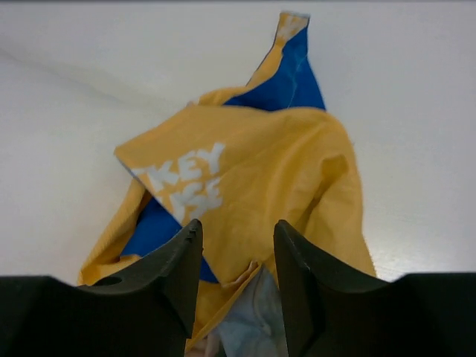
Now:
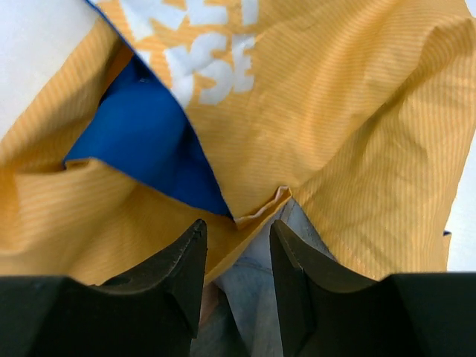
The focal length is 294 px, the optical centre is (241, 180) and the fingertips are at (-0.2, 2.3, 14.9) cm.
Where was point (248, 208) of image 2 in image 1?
[230, 277]
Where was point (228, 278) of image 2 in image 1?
[223, 331]
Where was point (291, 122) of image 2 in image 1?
[253, 217]
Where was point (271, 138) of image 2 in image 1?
[241, 229]
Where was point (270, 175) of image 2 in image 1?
[243, 253]
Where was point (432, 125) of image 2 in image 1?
[336, 214]
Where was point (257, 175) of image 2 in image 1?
[234, 254]
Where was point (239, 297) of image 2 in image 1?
[232, 345]
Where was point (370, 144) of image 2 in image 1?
[308, 227]
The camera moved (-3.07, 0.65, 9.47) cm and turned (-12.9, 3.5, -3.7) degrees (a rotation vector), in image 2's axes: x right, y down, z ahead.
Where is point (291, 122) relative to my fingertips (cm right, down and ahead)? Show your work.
Same point in image 1: (253, 217)
Lens distortion: small
Corrected for the turn = (253, 217) rotated by (12.9, -3.5, 3.7) degrees = (235, 151)
Disparity in x = 235 - 291 = -56 px
Pixels from centre = 235 - 241 = -6 px
Depth = (focal length * move right - pixels from centre * move ahead) / disparity = (294 * (-3.07) - (-6) * 9.47) / (-56) = (-902.58 - (-56.82)) / (-56) = -845.76 / (-56) = 15.1 cm
Right of the camera = (x - centre x) * depth / focal length = (291 - 241) * 15.1 / 294 = 2.6 cm
Down from the camera = (y - centre y) * depth / focal length = (122 - 180) * 15.1 / 294 = -3.0 cm
Offset = (right, down, depth) - fingertips = (2.6, -3.0, 15.1) - (-0.2, 2.3, 14.9) = (2.8, -5.3, 0.2) cm
Between the fingers? no
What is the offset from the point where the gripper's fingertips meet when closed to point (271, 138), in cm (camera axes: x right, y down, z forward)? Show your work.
Same point in image 1: (241, 229)
Lens distortion: small
Corrected for the turn = (241, 229) rotated by (12.9, -3.5, 3.7) degrees = (222, 162)
Disparity in x = 222 - 271 = -49 px
Pixels from centre = 222 - 241 = -19 px
Depth = (focal length * move right - pixels from centre * move ahead) / disparity = (294 * (-3.07) - (-19) * 9.47) / (-49) = (-902.58 - (-179.93)) / (-49) = -722.65 / (-49) = 14.7 cm
Right of the camera = (x - centre x) * depth / focal length = (271 - 241) * 14.7 / 294 = 1.5 cm
Down from the camera = (y - centre y) * depth / focal length = (138 - 180) * 14.7 / 294 = -2.1 cm
Offset = (right, down, depth) - fingertips = (1.5, -2.1, 14.7) - (-0.2, 2.3, 14.9) = (1.7, -4.4, -0.2) cm
Between the fingers? no
